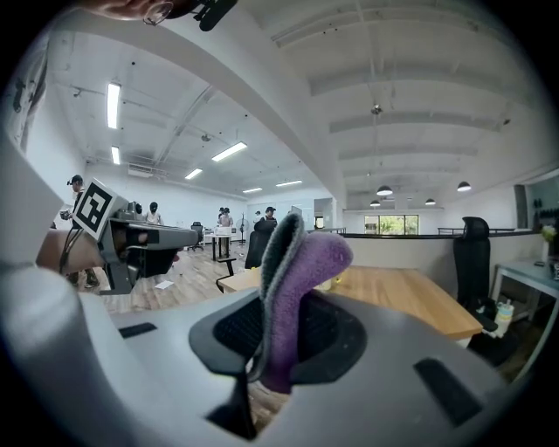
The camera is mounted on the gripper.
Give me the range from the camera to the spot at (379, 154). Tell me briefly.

Measured from the camera, the spot at (379, 154) is 3430 mm away.

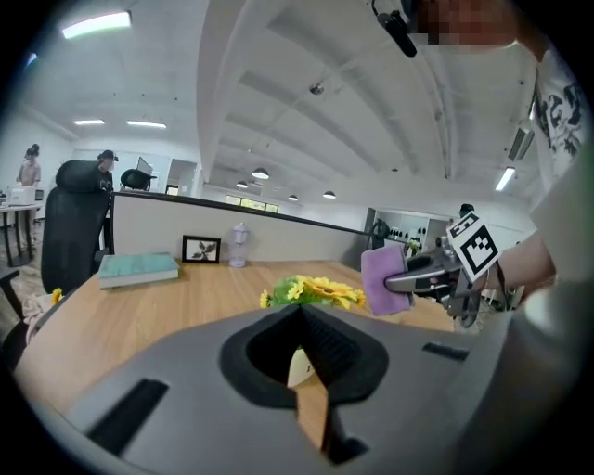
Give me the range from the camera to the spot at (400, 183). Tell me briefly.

Measured from the camera, the spot at (400, 183) is 4303 mm away.

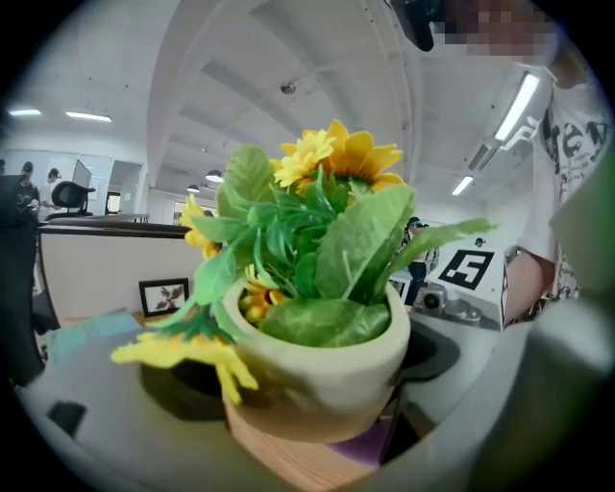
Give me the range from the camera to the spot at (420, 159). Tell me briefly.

Measured from the camera, the spot at (420, 159) is 2855 mm away.

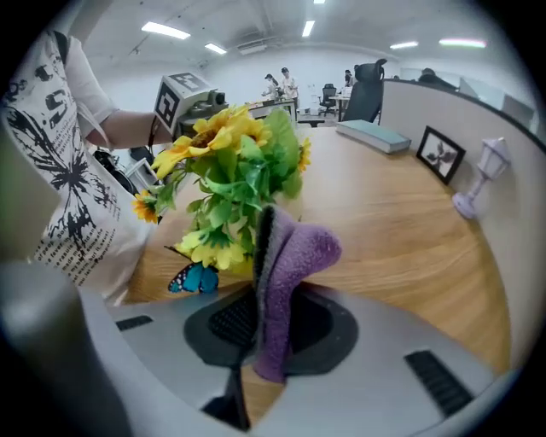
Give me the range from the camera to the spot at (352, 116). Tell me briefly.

Measured from the camera, the spot at (352, 116) is 688 mm away.

